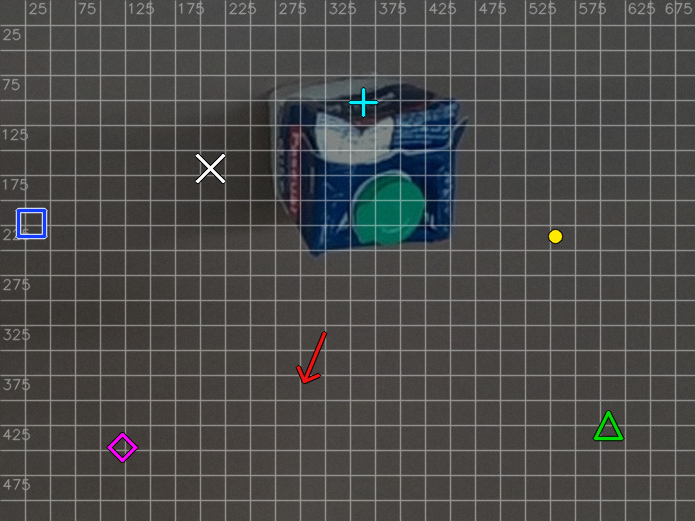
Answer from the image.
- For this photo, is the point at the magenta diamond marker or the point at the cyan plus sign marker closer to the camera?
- the point at the cyan plus sign marker
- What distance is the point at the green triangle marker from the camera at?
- 26.7 inches
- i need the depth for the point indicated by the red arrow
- 24.7 inches
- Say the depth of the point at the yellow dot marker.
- 24.7 inches
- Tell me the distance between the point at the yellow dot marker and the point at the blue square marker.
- 14.3 inches
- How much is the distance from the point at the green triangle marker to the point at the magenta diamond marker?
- 14.6 inches
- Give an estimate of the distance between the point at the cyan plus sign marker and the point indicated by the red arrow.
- 9.9 inches
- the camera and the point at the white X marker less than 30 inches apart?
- yes
